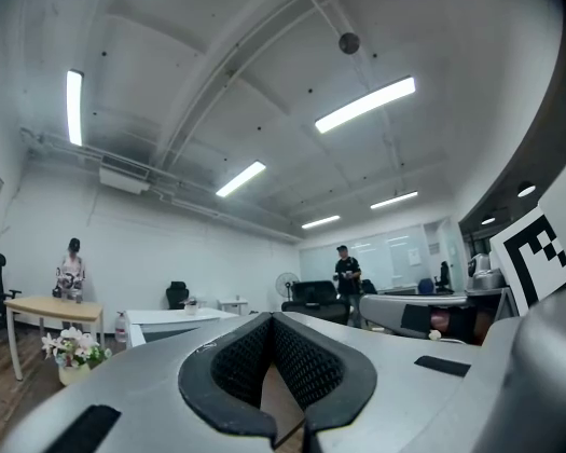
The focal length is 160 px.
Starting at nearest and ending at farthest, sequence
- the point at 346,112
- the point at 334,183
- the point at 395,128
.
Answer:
the point at 346,112 → the point at 395,128 → the point at 334,183

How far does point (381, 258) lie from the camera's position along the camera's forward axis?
180.52 inches

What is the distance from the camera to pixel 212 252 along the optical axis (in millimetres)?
3786

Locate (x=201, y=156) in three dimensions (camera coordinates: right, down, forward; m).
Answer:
(-1.648, -1.448, 2.964)

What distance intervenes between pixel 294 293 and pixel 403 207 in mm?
5039

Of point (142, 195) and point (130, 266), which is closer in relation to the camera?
point (130, 266)

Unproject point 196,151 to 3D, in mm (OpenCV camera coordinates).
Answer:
(-1662, -1498, 2800)

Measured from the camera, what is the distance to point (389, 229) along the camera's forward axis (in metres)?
4.64

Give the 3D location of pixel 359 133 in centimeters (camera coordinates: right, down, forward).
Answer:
(148.0, -178.1, 279.0)

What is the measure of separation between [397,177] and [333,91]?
3.06 metres

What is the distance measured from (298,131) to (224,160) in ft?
5.22

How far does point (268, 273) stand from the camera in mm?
5096

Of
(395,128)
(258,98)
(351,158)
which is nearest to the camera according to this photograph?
(258,98)

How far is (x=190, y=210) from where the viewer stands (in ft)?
11.76

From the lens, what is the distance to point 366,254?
488.8 cm

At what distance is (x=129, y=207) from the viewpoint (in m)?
2.50

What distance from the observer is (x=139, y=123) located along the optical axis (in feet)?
5.93

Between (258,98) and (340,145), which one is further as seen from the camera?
(340,145)

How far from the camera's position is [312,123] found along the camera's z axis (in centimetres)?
257.6

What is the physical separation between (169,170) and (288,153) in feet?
8.48

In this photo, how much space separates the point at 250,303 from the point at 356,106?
472.9 cm

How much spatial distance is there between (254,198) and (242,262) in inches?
75.98

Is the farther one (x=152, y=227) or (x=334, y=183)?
(x=334, y=183)
